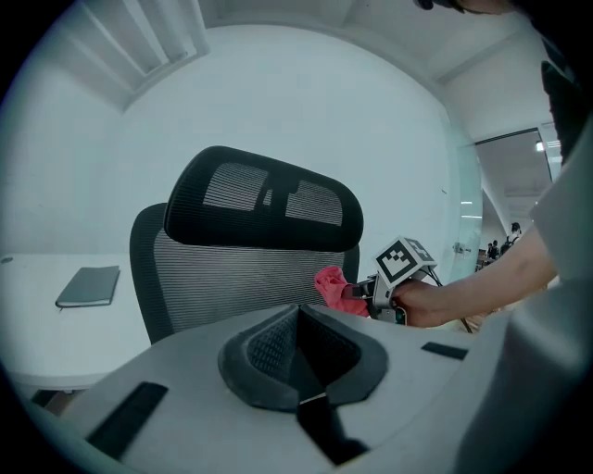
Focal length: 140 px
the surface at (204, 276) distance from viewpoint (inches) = 8.6
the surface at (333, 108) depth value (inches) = 21.6
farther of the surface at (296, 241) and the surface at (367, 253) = surface at (367, 253)
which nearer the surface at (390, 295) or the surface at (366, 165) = surface at (390, 295)
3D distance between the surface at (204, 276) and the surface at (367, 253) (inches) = 26.5
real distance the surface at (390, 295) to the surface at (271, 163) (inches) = 12.1
